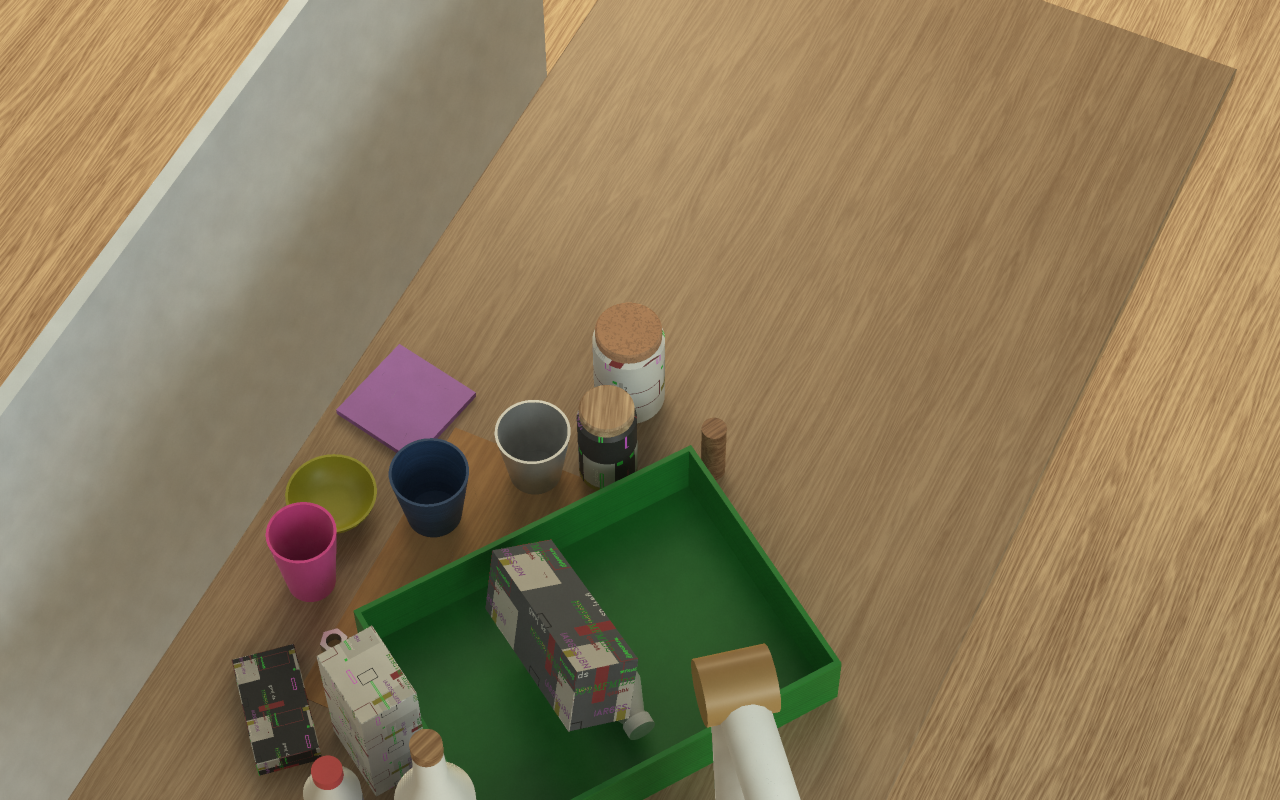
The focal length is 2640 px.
Question: What's the z-distance of point [527, 653] from the camera (m)? Answer in JSON.
Answer: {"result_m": 2.62}

Question: Work out how far the box at [276, 709] is from the camera's viewpoint. Use m. Answer in JSON.
Answer: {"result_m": 2.69}

Question: Let me know the depth of the cylinder at [714, 446]. Use m. Answer in JSON.
Answer: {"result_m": 2.81}

Question: What depth would a depth sensor at the camera report for point [683, 550] (m)? Answer in JSON.
Answer: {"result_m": 2.82}

